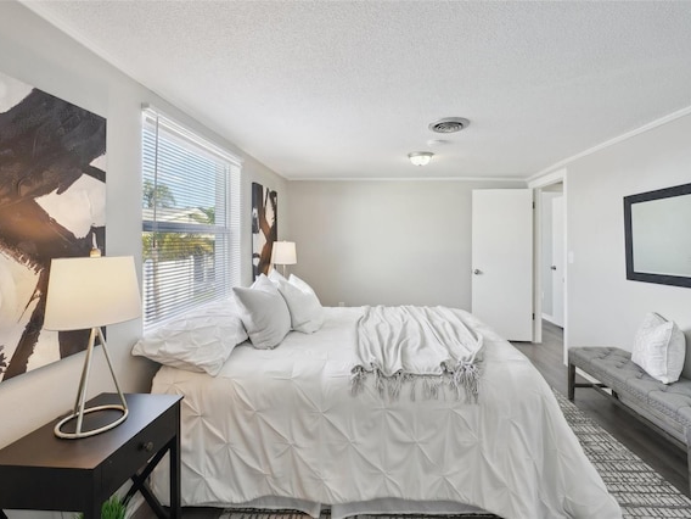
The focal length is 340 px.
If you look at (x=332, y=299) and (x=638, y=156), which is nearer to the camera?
(x=638, y=156)

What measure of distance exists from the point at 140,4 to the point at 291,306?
1.91 m

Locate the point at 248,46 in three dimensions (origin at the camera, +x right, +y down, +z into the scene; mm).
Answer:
(-444, -972, 1540)

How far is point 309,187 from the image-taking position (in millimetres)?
4943

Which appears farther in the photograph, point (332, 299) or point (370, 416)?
point (332, 299)

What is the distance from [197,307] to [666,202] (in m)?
3.50

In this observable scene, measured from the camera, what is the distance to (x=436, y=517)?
68.9 inches

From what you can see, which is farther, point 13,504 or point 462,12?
point 462,12

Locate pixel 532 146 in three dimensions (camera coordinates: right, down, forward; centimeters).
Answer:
(177, -107, 321)

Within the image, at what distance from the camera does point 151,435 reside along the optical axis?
4.31 ft

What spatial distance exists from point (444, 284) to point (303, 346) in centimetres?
318

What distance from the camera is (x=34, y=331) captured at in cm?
126

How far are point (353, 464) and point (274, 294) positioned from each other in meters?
1.22

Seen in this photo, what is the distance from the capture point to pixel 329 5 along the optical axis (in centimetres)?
128

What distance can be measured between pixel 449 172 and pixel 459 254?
118 cm

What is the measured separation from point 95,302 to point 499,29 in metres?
1.89

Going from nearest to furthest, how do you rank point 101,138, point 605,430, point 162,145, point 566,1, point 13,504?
point 13,504
point 566,1
point 101,138
point 162,145
point 605,430

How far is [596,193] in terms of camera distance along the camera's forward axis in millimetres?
3242

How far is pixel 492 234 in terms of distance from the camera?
4691 mm

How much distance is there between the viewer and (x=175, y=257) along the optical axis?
2290 millimetres

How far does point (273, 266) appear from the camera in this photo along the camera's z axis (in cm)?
417

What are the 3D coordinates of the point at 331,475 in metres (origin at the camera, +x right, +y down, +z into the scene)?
(-0.07, 1.11, 1.73)

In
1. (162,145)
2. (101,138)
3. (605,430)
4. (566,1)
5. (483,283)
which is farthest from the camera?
(483,283)
